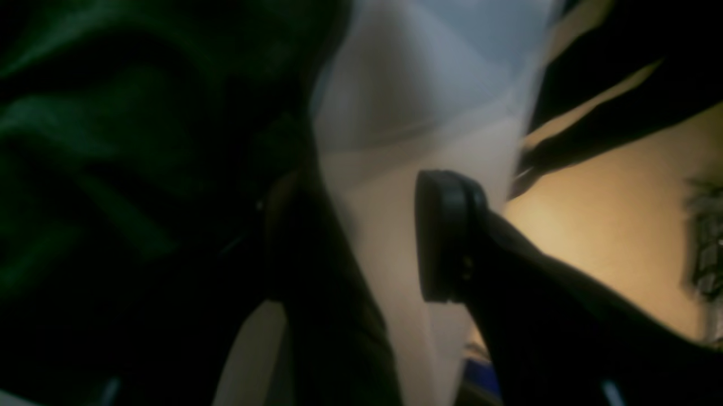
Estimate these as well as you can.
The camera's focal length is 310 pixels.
1. how far away is the spot at (717, 323) from the camera in this shot
I need it in centimetres. Format: JSON
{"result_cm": 122.6}
2. Which one is closer up, the spot at (680, 229) or the spot at (96, 91)? Format: JSON
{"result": "spot at (96, 91)"}
3. Does the spot at (201, 38) appear deeper in the image than the spot at (24, 122)? Format: JSON
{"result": true}
